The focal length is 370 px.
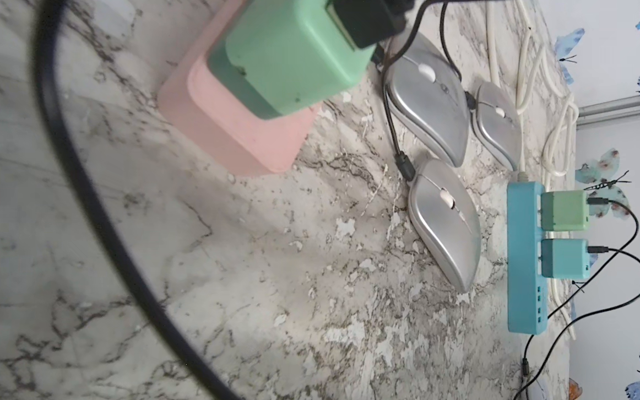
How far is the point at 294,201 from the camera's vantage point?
7.17 inches

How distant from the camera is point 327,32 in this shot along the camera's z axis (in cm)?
10.1

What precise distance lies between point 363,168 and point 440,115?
0.229 feet

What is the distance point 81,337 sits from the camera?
124 mm

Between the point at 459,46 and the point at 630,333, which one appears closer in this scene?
the point at 459,46

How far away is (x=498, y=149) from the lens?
0.336 meters

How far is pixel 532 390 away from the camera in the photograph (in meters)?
0.382

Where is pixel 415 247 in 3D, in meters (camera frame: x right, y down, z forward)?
(0.068, 0.032, 0.253)

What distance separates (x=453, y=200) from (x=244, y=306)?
6.38 inches

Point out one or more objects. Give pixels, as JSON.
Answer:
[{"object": "cable", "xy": [53, 88]}]

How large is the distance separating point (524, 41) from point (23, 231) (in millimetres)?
513

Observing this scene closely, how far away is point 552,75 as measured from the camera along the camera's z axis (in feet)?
1.866

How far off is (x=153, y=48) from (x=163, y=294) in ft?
0.262

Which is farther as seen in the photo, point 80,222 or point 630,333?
point 630,333

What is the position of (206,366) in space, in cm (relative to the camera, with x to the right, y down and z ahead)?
(-4.1, 5.9, 14.8)

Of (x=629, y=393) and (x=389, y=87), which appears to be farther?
(x=629, y=393)

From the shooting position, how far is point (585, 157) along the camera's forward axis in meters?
0.738

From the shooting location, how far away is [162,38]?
0.485 feet
